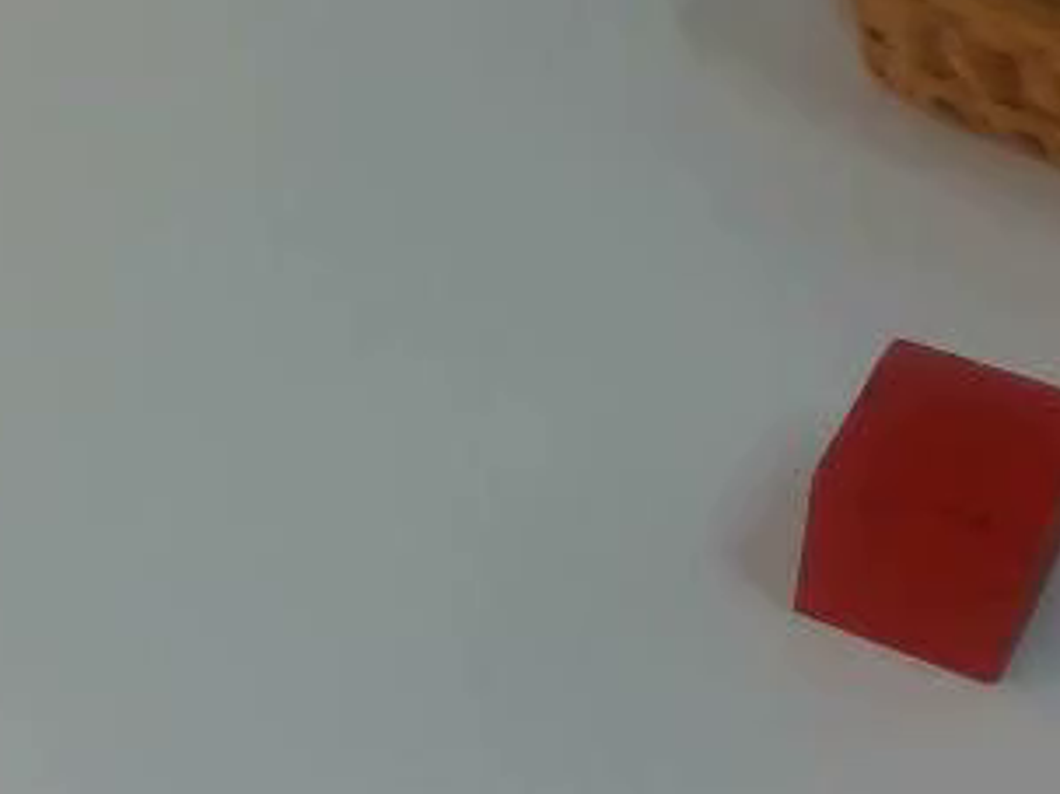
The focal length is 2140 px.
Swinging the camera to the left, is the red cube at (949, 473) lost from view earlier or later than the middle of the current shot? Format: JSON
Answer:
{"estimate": "earlier"}
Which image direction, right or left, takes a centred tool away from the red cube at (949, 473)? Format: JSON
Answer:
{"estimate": "left"}
